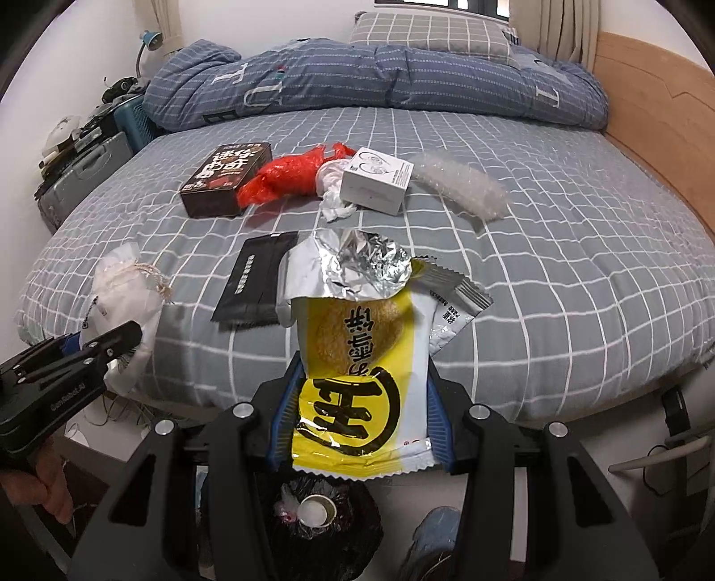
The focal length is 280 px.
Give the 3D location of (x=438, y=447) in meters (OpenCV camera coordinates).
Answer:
(0.023, 0.048, 0.072)

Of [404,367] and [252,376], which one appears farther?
[252,376]

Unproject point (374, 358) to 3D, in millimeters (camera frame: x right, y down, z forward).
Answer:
(4, 24, 98)

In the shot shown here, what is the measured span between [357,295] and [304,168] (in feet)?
0.88

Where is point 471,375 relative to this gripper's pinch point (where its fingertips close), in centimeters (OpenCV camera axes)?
(7.9, 2.6, 5.9)

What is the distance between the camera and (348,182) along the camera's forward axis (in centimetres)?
28.4

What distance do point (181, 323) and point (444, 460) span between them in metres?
0.24

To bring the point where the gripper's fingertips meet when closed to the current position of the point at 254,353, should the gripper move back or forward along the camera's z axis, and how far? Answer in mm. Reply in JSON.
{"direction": "forward", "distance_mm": 66}

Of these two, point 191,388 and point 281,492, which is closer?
point 191,388

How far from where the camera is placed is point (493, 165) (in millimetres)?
403

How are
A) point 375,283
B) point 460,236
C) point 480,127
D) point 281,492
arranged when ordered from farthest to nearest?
point 480,127 → point 281,492 → point 460,236 → point 375,283

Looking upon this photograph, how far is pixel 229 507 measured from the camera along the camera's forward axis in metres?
0.04

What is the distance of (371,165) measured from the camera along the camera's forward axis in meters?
0.29

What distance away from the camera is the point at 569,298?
21.4 cm

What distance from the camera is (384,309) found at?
9.7cm

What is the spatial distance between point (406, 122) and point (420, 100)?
17.4cm

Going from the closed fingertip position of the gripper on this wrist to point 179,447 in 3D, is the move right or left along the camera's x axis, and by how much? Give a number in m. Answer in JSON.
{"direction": "left", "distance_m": 0.053}

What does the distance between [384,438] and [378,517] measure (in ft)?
1.12

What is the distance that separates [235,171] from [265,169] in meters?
0.07

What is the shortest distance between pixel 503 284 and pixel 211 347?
0.26m

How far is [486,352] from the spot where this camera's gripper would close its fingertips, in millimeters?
113

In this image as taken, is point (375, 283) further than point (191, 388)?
No

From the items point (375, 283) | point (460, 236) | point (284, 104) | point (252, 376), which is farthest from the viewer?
point (284, 104)

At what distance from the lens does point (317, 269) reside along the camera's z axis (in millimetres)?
83

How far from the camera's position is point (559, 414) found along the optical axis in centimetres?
19.3

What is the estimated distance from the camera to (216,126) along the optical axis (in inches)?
29.32

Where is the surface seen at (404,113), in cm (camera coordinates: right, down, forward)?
(11.8, -52.7, 69.0)
